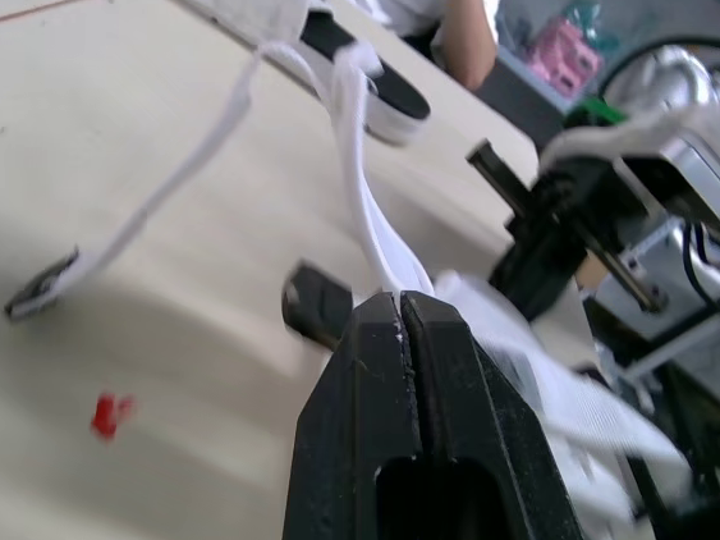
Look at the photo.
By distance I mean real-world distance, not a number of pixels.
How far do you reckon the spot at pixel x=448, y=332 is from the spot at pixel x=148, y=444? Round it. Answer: I'd say 10 centimetres.
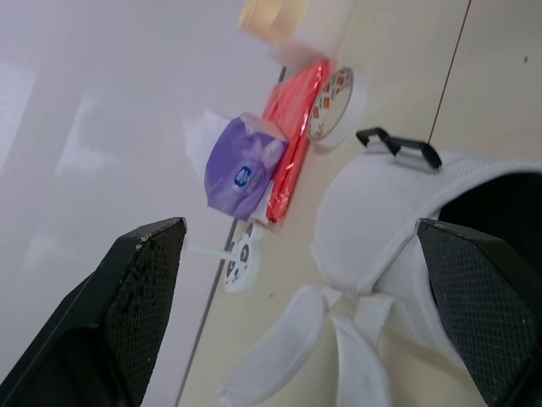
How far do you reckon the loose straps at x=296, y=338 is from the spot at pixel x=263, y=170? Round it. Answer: I'd say 25 centimetres.
